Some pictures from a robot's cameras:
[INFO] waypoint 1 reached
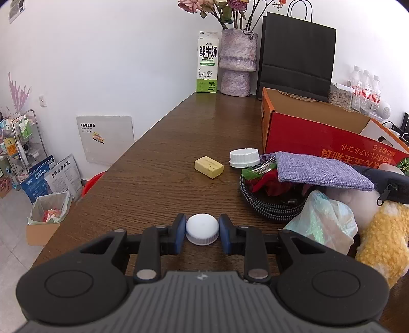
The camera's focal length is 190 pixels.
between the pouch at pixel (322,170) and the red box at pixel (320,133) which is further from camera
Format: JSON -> {"result": "red box"}
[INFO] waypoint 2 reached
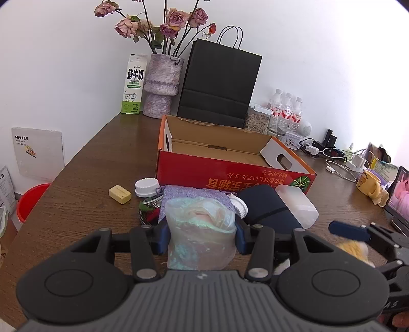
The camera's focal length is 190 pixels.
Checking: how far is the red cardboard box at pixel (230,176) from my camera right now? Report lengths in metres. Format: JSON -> {"result_m": 0.327}
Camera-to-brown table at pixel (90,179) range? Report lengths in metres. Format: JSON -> {"result_m": 0.298}
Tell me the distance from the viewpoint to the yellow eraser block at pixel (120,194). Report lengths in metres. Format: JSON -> {"result_m": 0.268}
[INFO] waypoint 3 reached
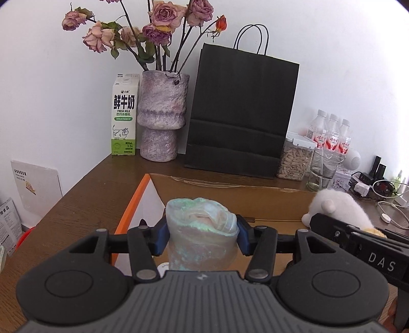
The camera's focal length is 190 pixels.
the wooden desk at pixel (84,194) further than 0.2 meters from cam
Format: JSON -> {"result": true}
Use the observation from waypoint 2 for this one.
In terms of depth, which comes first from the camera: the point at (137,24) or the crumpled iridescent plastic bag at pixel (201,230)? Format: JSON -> {"result": "crumpled iridescent plastic bag at pixel (201,230)"}
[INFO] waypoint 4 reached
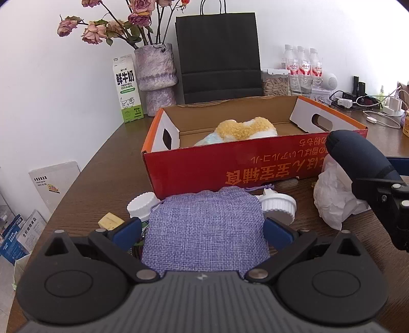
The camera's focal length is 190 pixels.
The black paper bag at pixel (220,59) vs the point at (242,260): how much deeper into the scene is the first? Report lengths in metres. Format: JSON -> {"result_m": 0.398}
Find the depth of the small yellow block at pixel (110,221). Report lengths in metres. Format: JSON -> {"result_m": 0.200}
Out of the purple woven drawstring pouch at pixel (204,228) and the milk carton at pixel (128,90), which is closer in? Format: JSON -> {"result": "purple woven drawstring pouch"}
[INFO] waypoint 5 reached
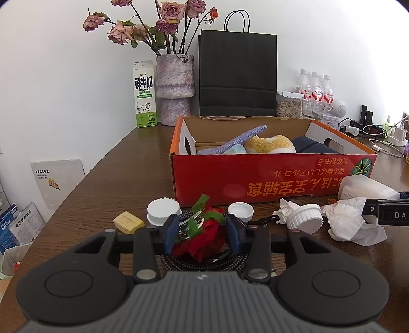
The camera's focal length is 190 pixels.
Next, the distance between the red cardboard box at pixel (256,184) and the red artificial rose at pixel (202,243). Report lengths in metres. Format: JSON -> {"result_m": 0.118}
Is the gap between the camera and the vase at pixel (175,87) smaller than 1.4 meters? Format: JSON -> {"result": true}
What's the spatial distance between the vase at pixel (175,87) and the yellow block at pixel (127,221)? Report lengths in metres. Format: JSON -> {"result_m": 0.481}
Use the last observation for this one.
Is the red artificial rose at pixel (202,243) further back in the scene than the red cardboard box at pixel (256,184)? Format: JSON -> {"result": false}
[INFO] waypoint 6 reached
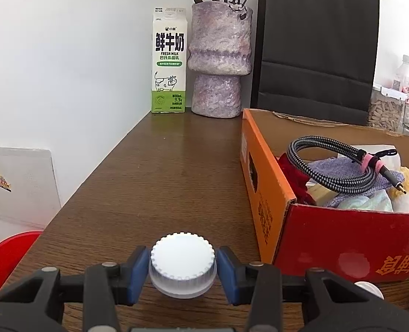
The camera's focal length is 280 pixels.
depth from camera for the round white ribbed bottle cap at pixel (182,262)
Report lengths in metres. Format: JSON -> {"result_m": 0.135}
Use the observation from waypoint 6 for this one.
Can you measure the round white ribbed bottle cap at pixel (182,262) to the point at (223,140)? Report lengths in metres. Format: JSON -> {"result_m": 0.331}
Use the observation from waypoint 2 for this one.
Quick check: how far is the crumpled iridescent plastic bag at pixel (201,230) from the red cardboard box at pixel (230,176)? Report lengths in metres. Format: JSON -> {"result_m": 0.221}
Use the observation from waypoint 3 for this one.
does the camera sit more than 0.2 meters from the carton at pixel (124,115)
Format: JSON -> {"result": true}
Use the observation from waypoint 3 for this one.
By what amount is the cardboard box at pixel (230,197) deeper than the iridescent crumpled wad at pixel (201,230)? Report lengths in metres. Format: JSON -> {"result_m": 0.204}
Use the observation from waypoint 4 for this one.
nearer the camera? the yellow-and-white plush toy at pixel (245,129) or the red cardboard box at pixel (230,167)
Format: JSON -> {"result": "red cardboard box"}
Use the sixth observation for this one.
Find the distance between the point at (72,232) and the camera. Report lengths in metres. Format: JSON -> {"result_m": 0.218}
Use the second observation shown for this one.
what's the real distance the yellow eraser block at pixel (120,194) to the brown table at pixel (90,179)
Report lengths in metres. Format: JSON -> {"result_m": 0.085}
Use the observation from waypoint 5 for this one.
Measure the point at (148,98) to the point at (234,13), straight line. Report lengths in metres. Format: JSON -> {"result_m": 0.458}
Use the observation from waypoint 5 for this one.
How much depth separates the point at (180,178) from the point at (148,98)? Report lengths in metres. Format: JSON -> {"result_m": 0.383}
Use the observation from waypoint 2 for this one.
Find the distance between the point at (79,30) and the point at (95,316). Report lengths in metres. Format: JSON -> {"result_m": 0.971}
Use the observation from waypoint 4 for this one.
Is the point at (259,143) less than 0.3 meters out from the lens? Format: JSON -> {"result": true}
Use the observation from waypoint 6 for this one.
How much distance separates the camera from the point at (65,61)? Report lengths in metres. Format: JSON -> {"result_m": 0.647}
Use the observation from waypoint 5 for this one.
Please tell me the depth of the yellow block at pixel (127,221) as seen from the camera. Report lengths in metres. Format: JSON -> {"result_m": 0.195}
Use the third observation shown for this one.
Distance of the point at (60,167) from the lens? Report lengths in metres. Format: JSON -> {"result_m": 0.656}
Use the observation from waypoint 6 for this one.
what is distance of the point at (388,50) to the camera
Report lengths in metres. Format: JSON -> {"result_m": 0.568}
